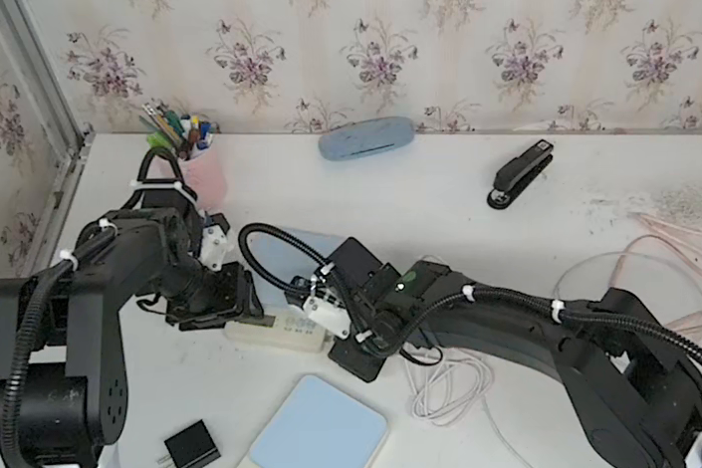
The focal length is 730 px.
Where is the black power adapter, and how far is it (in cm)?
(191, 448), 85.8 cm
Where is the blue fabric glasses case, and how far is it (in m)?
(377, 134), 1.190 m
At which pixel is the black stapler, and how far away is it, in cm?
(523, 169), 111.9 cm
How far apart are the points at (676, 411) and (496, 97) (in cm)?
72.8
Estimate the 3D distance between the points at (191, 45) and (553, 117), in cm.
60.5
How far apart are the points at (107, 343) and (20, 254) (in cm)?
67.4
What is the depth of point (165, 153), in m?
1.041
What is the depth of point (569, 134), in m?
1.253
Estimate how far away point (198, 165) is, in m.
1.040
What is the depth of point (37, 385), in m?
0.516
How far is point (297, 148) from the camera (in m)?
1.239
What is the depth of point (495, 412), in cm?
91.6
